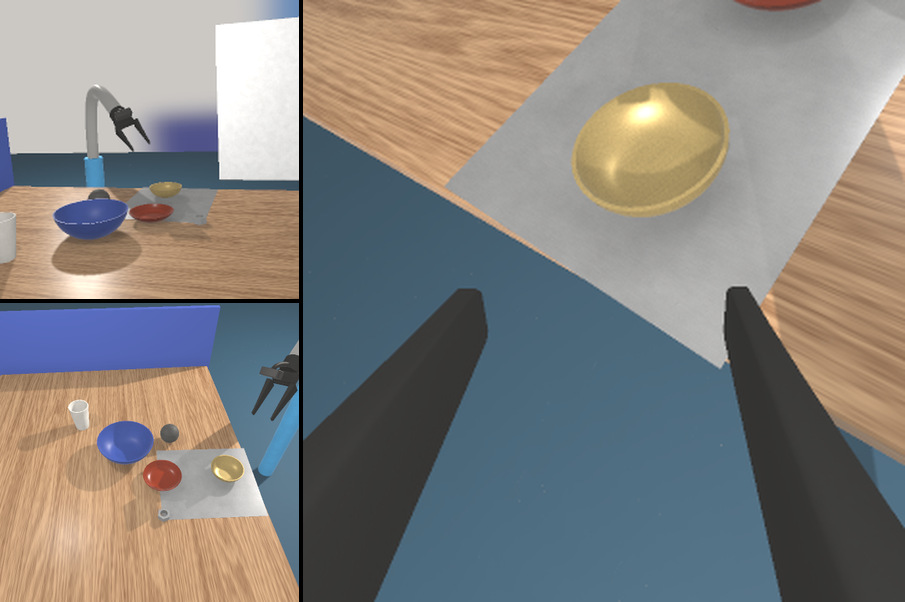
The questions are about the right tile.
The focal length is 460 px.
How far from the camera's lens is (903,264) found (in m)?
0.227

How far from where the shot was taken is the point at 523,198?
34.1 centimetres

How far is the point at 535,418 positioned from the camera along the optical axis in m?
1.019

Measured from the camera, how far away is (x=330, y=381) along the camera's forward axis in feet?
4.119

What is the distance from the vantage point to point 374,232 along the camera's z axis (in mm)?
1421

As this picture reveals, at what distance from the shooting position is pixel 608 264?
0.294 meters

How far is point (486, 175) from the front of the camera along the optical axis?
1.195ft

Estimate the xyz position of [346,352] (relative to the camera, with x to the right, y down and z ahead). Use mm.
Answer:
(-633, 113, 1275)

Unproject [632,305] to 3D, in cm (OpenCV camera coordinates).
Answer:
(1.8, 0.1, 27.7)

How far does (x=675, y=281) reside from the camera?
27.2 centimetres

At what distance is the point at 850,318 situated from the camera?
22.9 cm

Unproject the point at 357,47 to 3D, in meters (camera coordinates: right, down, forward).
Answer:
(-0.281, -0.294, 0.524)
